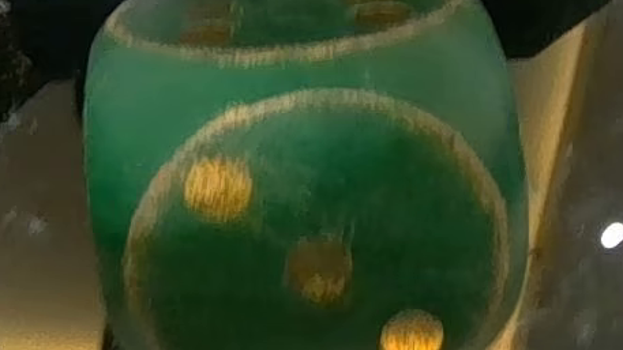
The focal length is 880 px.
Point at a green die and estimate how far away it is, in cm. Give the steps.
Pixel: (306, 179)
Edge pixels: (93, 225), (523, 161)
Size in pixels = sqrt((523 - 93)**2 + (225 - 161)**2) = 435 px
True size ~ 4.7 cm
Depth = focal length * true size / size in pixels = 880 * 4.7 / 435 = 9.5 cm
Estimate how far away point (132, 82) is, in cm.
9.5
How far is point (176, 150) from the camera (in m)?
0.09
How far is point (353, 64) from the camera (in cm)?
9.0
